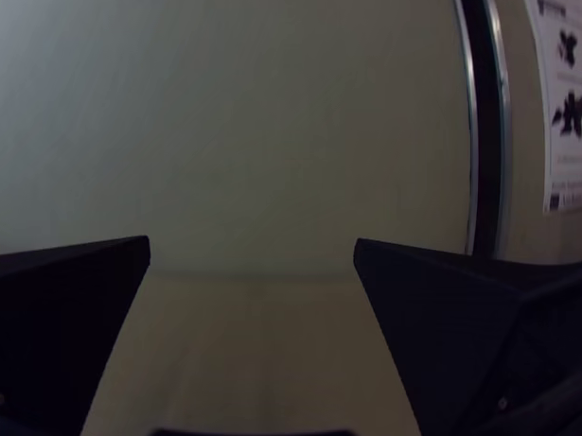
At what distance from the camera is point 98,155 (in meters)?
0.547

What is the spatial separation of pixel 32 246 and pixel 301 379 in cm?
66.4

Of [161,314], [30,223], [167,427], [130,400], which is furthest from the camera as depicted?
[30,223]

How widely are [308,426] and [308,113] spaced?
47.2 centimetres

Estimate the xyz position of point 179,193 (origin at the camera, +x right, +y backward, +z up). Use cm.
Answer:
(-20.1, -56.3, 4.2)

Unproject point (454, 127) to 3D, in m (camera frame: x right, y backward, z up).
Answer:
(0.320, -0.554, 0.160)

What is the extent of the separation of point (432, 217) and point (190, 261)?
460mm

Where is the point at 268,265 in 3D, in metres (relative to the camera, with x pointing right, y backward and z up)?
(-0.040, -0.588, -0.086)

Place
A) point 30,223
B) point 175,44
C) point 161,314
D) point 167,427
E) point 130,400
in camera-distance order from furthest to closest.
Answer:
point 30,223 > point 175,44 > point 161,314 > point 130,400 > point 167,427

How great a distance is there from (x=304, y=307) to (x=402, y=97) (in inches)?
15.68

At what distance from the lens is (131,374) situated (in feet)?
0.937

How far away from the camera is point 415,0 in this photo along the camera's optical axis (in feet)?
1.648

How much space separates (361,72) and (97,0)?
57.7 cm

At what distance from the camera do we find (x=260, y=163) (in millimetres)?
557

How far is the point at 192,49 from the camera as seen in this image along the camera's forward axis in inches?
20.27

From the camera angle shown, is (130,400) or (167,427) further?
(130,400)

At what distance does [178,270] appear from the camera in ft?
1.931

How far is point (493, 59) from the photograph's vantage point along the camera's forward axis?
0.520 metres

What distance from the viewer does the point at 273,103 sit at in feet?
1.765

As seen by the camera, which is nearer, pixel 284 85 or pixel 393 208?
pixel 284 85

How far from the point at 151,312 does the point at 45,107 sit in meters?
0.501

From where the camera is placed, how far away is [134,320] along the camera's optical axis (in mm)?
400

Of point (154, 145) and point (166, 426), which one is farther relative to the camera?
point (154, 145)
